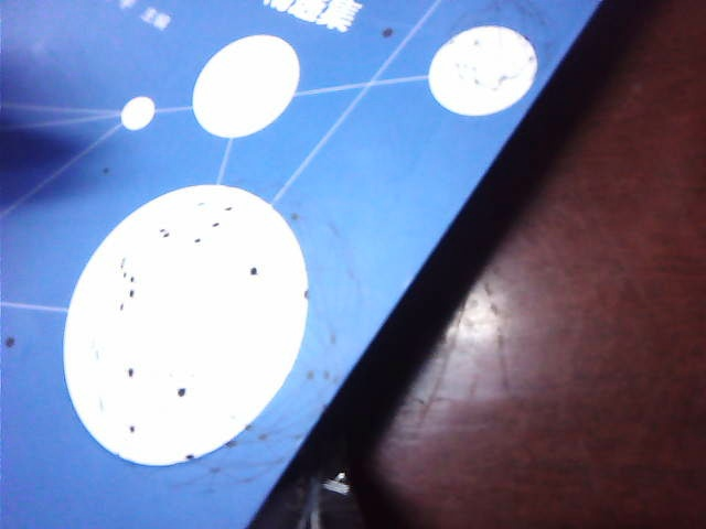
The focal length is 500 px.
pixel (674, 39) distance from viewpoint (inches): 5
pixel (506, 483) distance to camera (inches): 4
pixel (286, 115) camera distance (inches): 5
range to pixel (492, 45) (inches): 4
